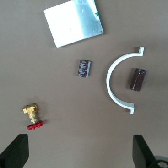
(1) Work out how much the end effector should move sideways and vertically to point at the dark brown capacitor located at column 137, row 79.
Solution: Right by 14 centimetres, then up by 3 centimetres.
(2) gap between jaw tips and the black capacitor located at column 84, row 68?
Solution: 34 centimetres.
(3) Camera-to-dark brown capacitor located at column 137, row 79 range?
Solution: 50 centimetres.
